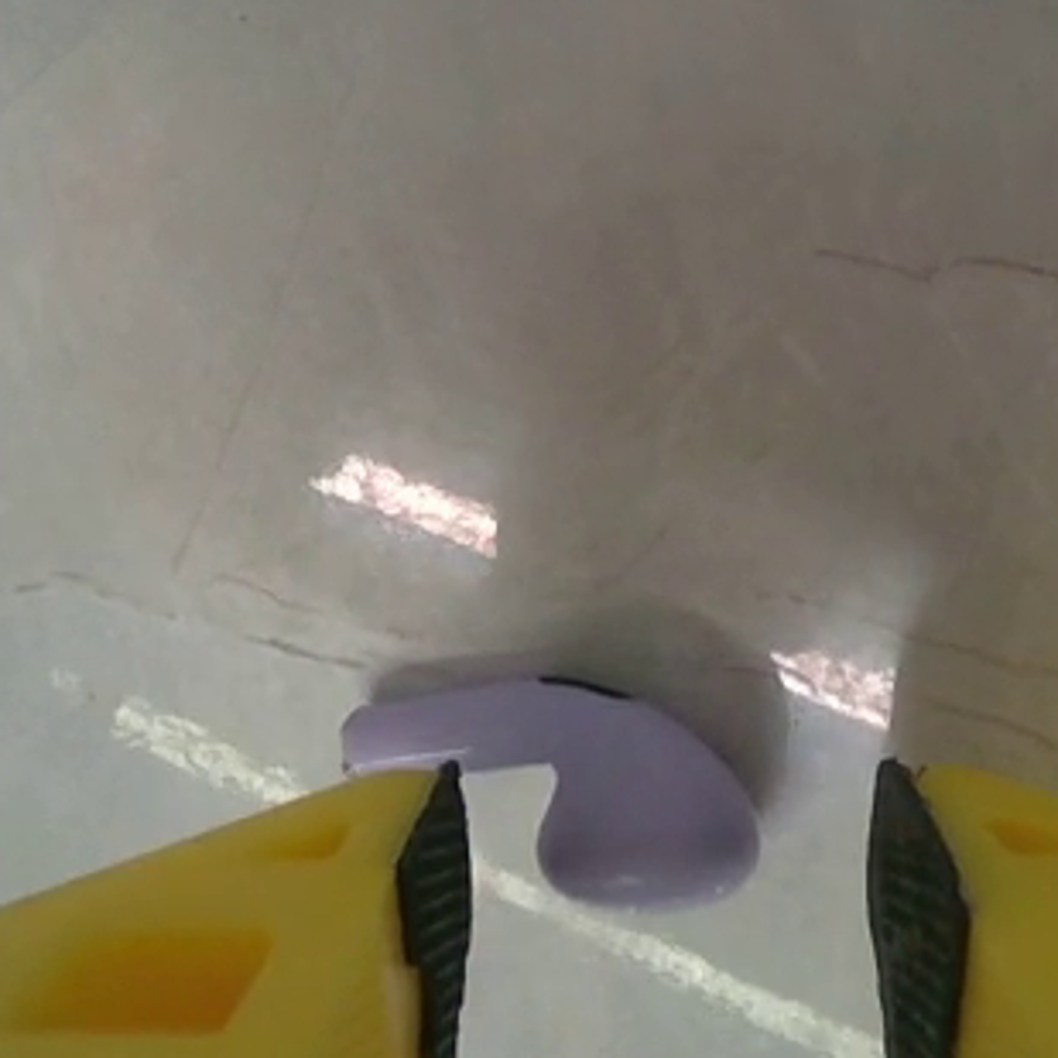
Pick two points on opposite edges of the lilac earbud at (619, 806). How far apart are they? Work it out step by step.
Physical size: about 2.8 cm
Endpoints: (424, 695), (746, 878)
Apparent size = sqrt((746 - 424)^2 + (878 - 695)^2) = 370 px
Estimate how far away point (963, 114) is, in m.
0.080
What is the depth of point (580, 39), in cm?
8.4
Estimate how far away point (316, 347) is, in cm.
9.7
